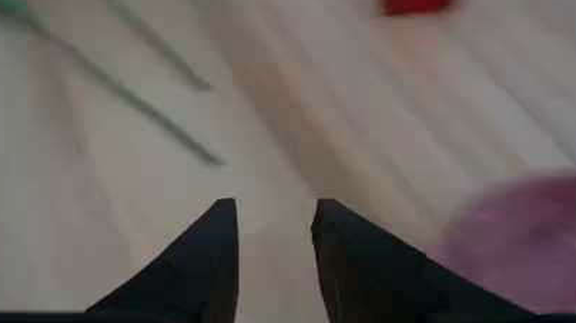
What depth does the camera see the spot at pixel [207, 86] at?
31.7 centimeters

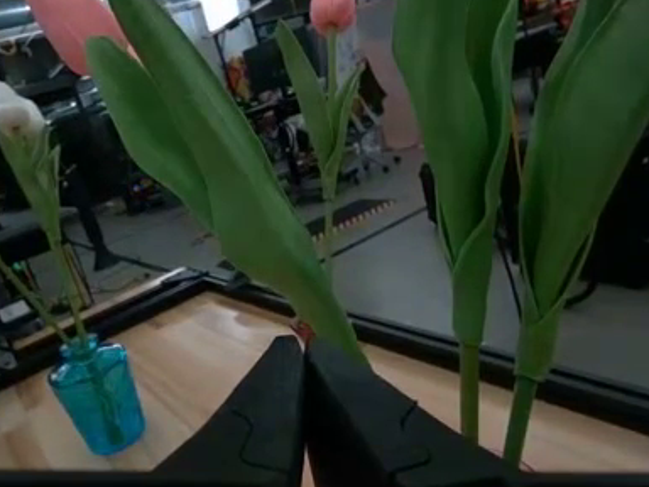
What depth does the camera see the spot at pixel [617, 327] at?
202.2 centimeters

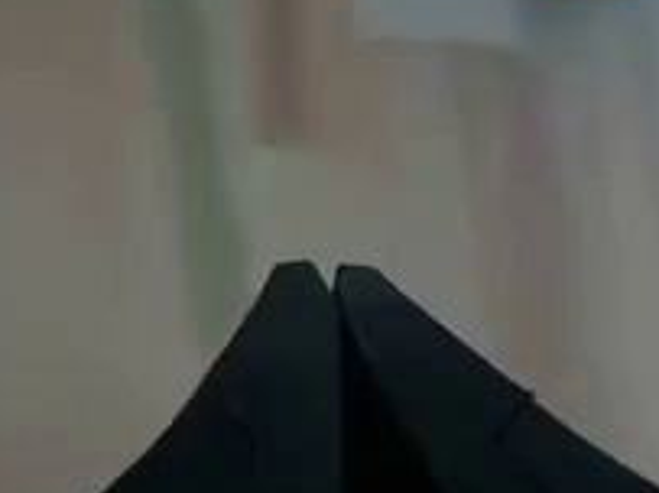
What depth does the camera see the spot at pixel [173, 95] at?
18.4 centimeters

